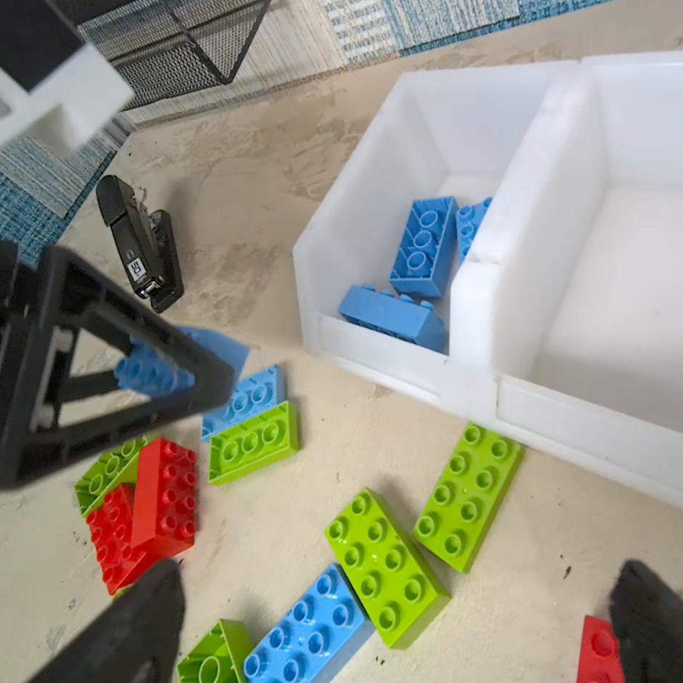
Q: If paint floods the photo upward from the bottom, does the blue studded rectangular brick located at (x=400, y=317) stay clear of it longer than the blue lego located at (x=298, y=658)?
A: yes
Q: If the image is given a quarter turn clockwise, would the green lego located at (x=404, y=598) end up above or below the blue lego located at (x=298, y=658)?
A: below
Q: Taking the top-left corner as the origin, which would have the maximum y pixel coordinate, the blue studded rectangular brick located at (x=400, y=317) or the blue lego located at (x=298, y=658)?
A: the blue lego
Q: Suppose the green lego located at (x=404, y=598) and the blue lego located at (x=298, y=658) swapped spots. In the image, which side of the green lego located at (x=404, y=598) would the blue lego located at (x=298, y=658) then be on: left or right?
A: right
